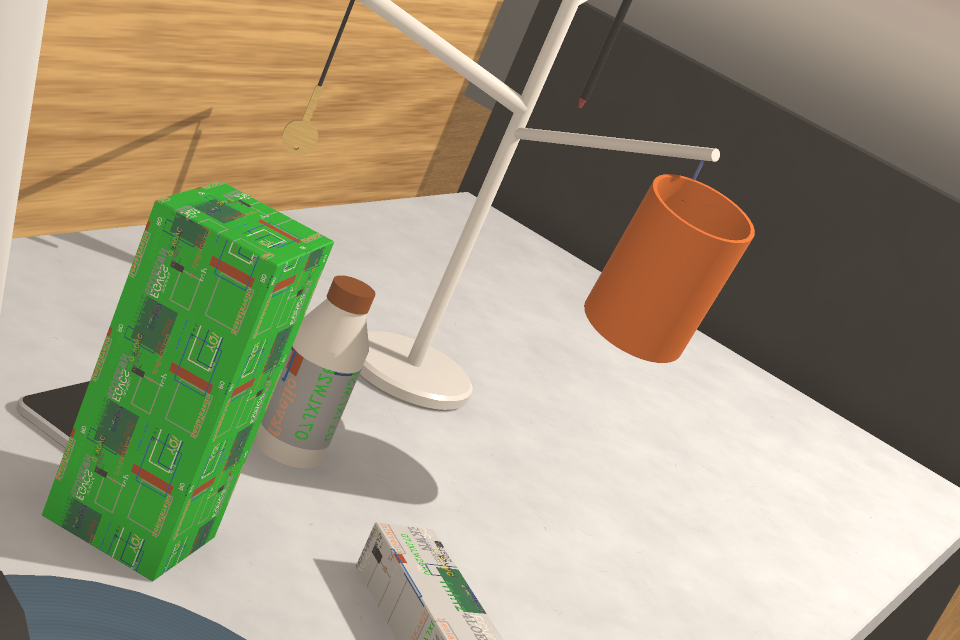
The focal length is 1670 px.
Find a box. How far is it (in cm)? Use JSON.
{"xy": [185, 375], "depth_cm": 90.7}
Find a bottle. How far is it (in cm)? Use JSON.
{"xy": [318, 377], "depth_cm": 110.9}
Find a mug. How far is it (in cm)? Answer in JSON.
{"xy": [668, 268], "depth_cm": 109.2}
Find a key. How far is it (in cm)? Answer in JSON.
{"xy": [302, 129], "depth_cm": 125.3}
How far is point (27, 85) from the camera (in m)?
0.479
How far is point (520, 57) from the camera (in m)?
1.835
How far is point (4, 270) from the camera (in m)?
0.488
